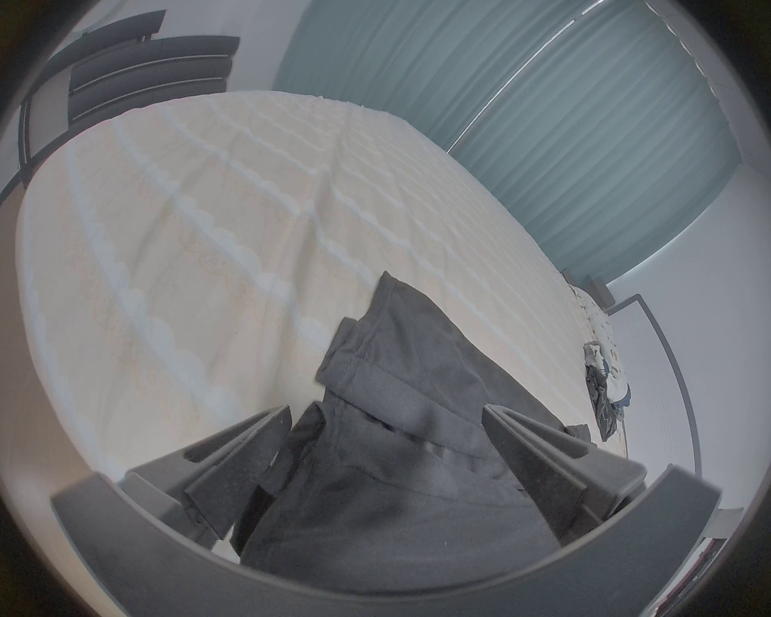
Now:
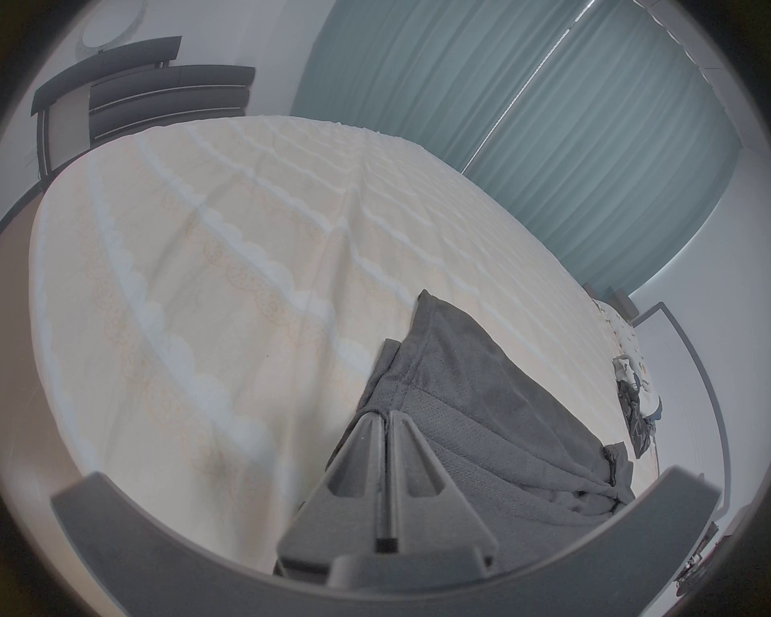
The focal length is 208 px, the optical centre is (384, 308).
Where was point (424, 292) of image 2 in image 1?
[385, 273]
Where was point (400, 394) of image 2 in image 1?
[353, 366]
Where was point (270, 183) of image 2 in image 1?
[242, 166]
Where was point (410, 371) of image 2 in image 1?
[363, 347]
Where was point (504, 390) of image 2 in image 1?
[455, 367]
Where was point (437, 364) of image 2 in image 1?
[390, 341]
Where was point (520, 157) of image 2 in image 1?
[509, 139]
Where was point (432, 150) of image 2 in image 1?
[419, 126]
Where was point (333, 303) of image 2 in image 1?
[296, 285]
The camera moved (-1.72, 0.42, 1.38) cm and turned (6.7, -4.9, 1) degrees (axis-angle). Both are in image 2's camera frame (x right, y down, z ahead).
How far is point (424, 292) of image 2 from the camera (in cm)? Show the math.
Match in image 1: (385, 273)
Lens distortion: small
Without the rotation = (385, 273) rotated by (-6.7, 4.9, -1) degrees = (402, 297)
Parallax in x = 402 - 424 = -22 px
Pixels from centre = 402 - 384 = 18 px
Depth = (focal length × move right - pixels from centre × move ahead) / parallax = (208 × (-1.72) - 18 × 1.38) / (-22) = (-357.76 - 24.84) / (-22) = -382.6 / (-22) = 17.4 cm
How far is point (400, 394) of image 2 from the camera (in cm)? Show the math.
Match in image 1: (353, 366)
Lens distortion: small
Without the rotation = (353, 366) rotated by (-6.7, 4.9, -1) degrees = (371, 393)
Parallax in x = 371 - 400 = -29 px
Pixels from centre = 371 - 384 = -13 px
Depth = (focal length × move right - pixels from centre × move ahead) / parallax = (208 × (-1.72) - (-13) × 1.38) / (-29) = (-357.76 - (-17.94)) / (-29) = -339.82 / (-29) = 11.7 cm
